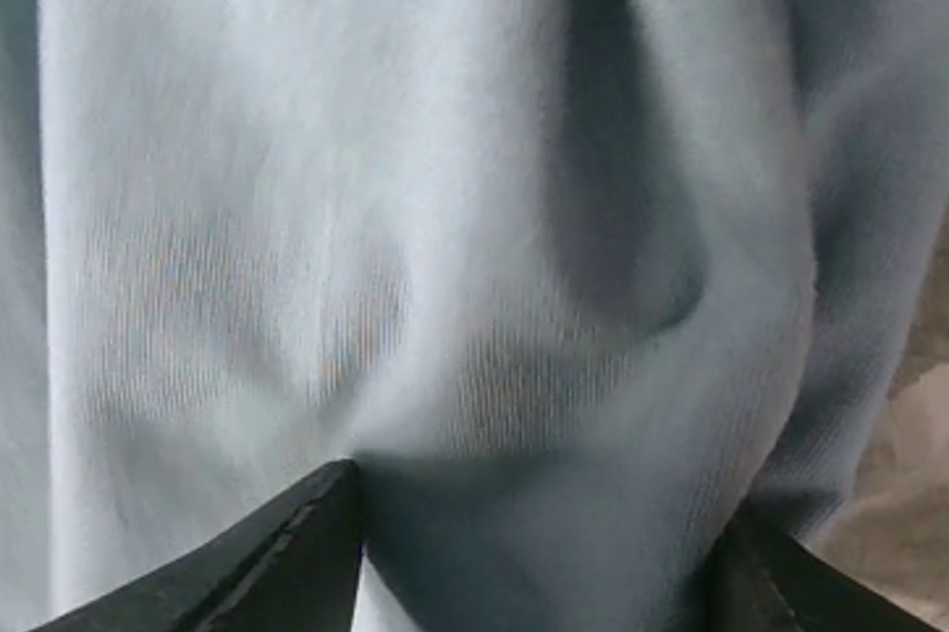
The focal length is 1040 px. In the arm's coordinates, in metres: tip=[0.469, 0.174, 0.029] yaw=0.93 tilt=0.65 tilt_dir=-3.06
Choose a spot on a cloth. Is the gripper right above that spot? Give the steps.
Cloth: at (203, 116)
Going straight down, the gripper lands at: (516, 487)
Error right in the picture ≈ -0.044 m
Error up in the picture ≈ 0.051 m
Picture right, in the arm's axes = (cos(yaw), sin(yaw)) = (cos(0.93), sin(0.93)) = (0.598, 0.802)
Picture up, in the arm's axes = (-sin(yaw), cos(yaw)) = (-0.802, 0.598)
Move = error right * picture right + error up * picture up = -0.044 * (0.598, 0.802) + 0.051 * (-0.802, 0.598) = (-0.067, -0.005) m
Target = tip + move = (0.469, 0.174) + (-0.067, -0.005) = (0.402, 0.169) m
Length of the move = sqrt((-0.067)^2 + (-0.005)^2) = 0.067 m
Lined up (within 0.02 m)? 0.067 >= 0.02, so no
